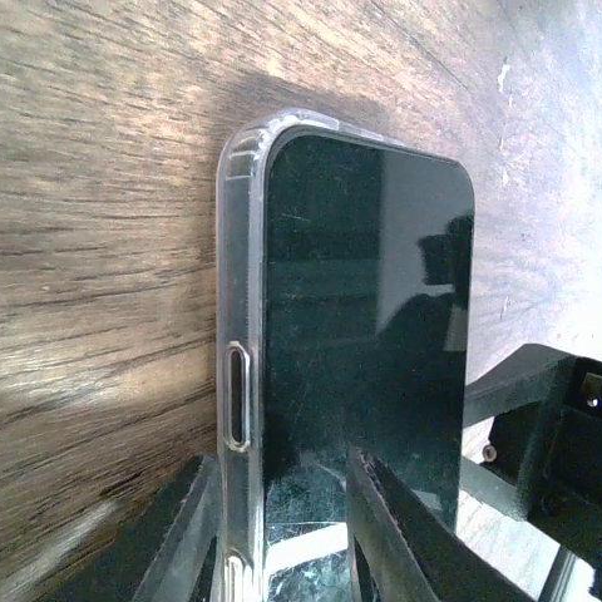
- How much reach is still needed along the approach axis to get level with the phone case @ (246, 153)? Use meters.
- Close to 0.017 m.
